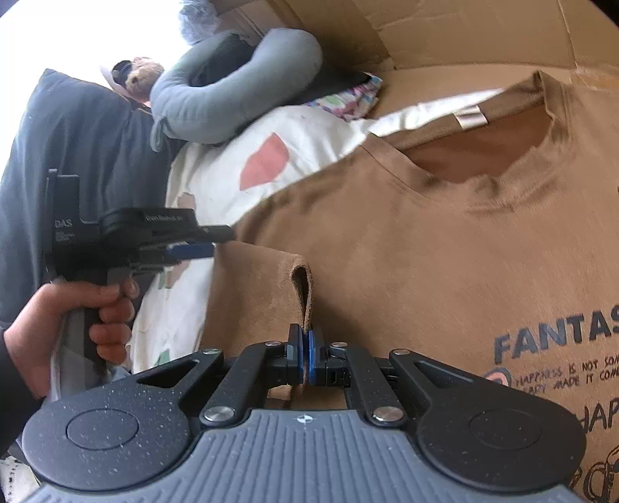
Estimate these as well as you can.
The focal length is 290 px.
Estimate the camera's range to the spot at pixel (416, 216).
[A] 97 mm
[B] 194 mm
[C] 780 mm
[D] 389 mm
B
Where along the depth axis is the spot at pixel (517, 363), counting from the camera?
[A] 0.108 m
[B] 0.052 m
A
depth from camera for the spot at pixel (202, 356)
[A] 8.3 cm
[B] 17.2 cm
A
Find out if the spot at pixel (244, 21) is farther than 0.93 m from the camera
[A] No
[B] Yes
A
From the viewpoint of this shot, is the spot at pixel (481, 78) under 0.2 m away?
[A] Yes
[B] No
B
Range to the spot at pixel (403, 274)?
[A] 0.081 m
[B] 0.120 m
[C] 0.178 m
C
